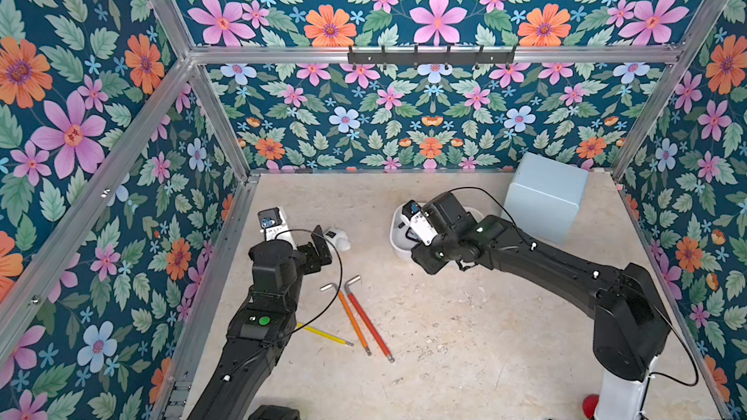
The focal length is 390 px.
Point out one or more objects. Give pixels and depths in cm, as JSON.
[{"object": "red hex key", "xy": [347, 285], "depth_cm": 97.7}, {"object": "small white figurine", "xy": [340, 241], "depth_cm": 101.8}, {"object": "orange hex key", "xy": [352, 316], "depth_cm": 92.7}, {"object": "yellow hex key", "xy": [326, 336], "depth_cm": 89.8}, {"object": "black hook rail", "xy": [384, 58], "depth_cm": 94.0}]
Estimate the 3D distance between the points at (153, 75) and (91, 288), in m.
0.458
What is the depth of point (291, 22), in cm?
89.8
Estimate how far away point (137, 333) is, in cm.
81.6
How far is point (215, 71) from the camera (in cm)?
100.4
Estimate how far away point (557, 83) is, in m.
1.036
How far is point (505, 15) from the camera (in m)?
0.893
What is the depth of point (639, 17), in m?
0.898
